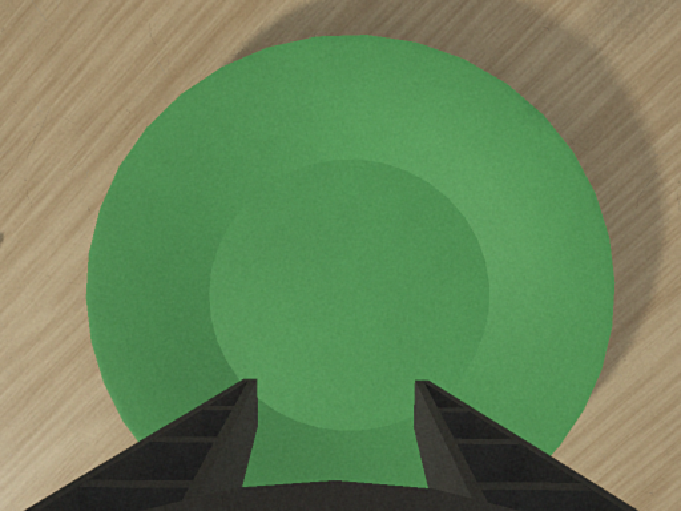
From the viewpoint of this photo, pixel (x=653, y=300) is 0.246 meters away.
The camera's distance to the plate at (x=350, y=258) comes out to 0.239 meters.
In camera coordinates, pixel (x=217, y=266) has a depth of 0.239 meters.
